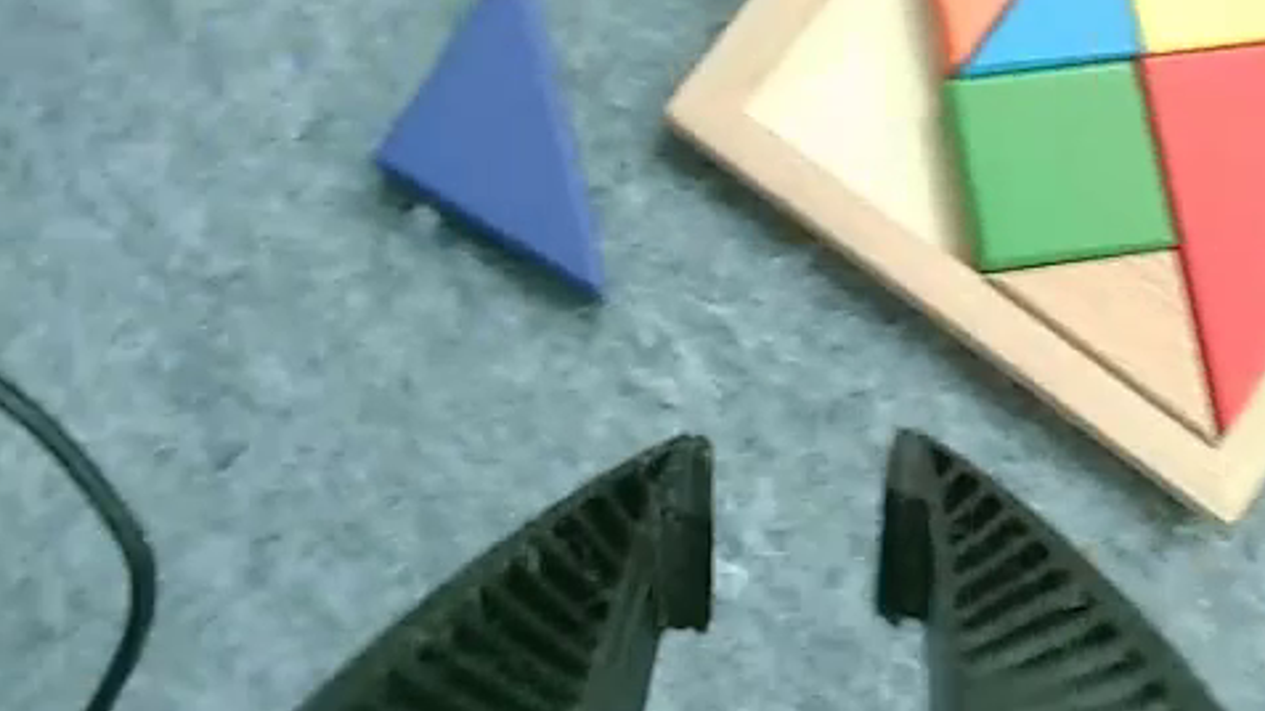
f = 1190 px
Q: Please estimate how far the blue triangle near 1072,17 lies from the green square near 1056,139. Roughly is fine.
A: It comes to 24 mm.
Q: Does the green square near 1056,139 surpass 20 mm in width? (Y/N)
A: Y.
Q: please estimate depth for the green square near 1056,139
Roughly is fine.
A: It's about 214 mm away.
